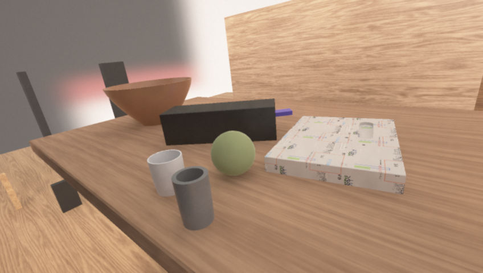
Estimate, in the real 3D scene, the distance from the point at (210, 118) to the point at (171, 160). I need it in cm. 12.7
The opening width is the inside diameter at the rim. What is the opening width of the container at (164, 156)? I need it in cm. 3.6
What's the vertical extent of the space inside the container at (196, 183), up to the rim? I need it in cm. 4.7
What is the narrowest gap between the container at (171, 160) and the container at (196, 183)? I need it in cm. 4.0
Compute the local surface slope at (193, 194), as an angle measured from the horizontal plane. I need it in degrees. 89
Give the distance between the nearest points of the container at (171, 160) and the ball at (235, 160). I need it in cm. 3.4
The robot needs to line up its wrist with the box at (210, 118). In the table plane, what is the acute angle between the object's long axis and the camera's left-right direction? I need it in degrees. 7
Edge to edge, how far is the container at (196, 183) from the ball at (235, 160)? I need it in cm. 4.7
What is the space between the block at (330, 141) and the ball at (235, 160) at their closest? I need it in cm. 1.1
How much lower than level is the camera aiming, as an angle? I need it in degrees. 20
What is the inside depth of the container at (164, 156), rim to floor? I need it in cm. 3.9
